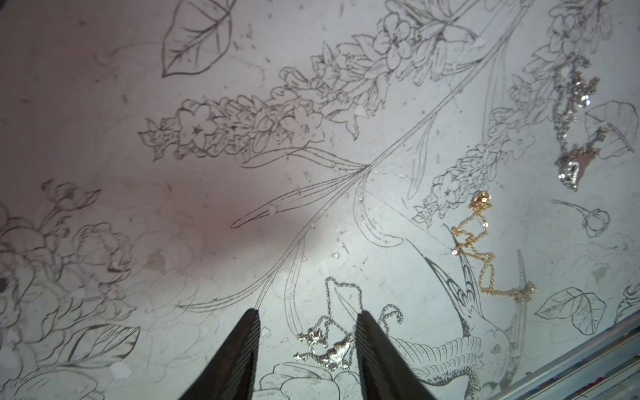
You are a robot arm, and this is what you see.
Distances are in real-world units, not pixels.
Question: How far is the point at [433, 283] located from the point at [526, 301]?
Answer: It comes to 0.082 m.

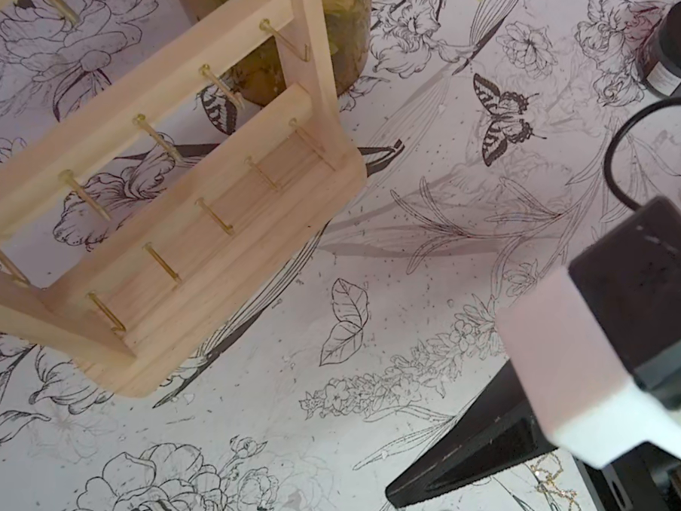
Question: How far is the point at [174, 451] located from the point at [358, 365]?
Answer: It comes to 0.139 m.

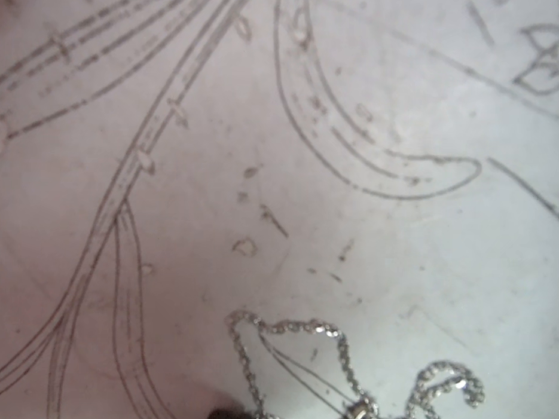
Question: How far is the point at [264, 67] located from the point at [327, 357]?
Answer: It comes to 0.060 m.

